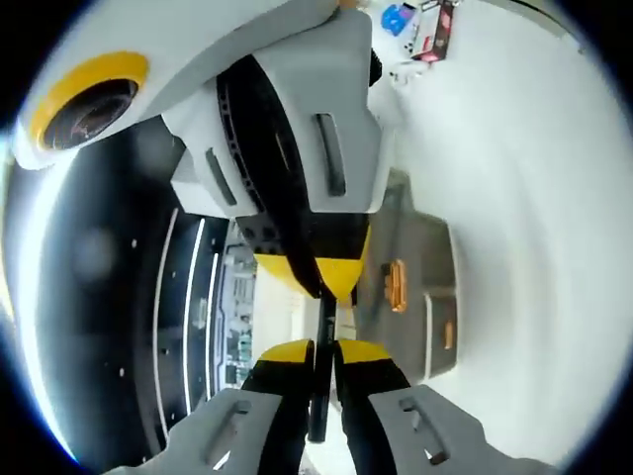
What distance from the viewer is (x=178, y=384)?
2.709 metres

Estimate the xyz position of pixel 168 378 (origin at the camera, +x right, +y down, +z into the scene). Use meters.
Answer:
(-2.792, 2.525, 2.446)

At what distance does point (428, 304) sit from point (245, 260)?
527.3 cm

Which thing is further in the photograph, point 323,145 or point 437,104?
point 437,104

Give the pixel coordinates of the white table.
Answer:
(534, 198)

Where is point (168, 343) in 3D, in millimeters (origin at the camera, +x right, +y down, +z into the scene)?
(-2752, 1863, 2714)

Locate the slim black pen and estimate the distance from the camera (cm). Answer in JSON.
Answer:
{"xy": [318, 381], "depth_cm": 9.1}

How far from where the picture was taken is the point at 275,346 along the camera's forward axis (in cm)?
9.0

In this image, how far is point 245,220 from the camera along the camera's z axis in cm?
8.5

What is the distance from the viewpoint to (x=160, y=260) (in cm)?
262.7

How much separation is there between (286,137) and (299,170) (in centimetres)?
1.4

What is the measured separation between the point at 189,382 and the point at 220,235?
3.665m

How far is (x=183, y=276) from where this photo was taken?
11.247 feet

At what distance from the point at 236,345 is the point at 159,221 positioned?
352.7cm

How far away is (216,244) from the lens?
4.729 meters

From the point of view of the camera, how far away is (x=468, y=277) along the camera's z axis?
23.4cm

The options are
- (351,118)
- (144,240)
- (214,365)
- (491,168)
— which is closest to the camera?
(351,118)

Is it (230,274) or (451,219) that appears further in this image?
(230,274)

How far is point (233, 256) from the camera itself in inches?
196.99
